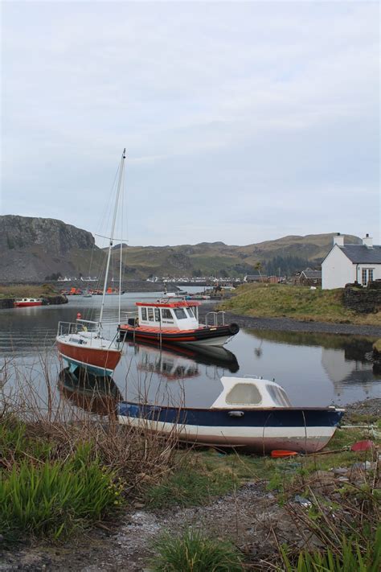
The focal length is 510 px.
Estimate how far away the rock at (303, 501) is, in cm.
570.7
